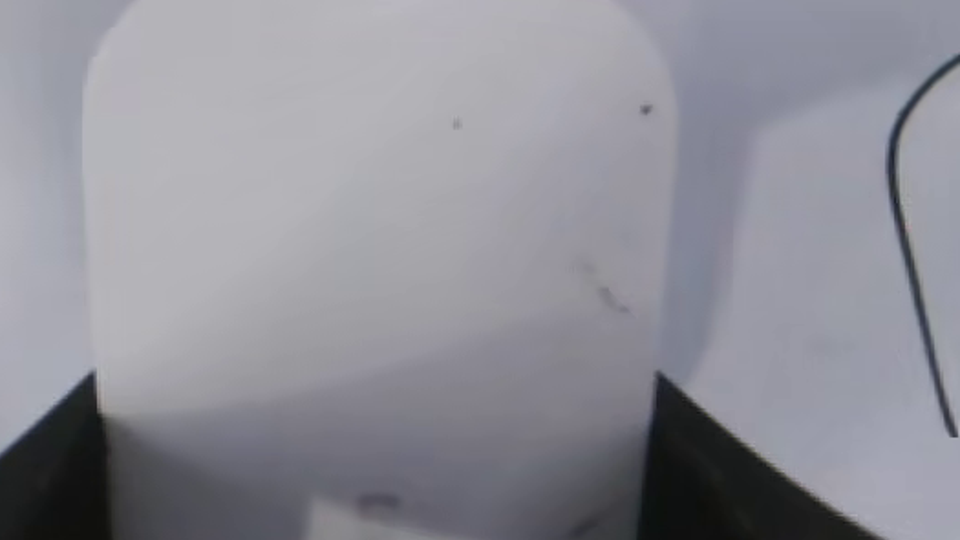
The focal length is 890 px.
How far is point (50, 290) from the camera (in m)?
0.209
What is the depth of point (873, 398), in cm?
19.5
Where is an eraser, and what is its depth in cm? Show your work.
Position in the image: (375, 227)
Edge pixels: (92, 336), (659, 336)
Apparent size = 659 - 92 = 567 px
Real size ≈ 6.1 cm
Distance = focal length * real size / apparent size = 890 * 6.1 / 567 = 9.6 cm
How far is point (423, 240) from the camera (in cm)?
9.5
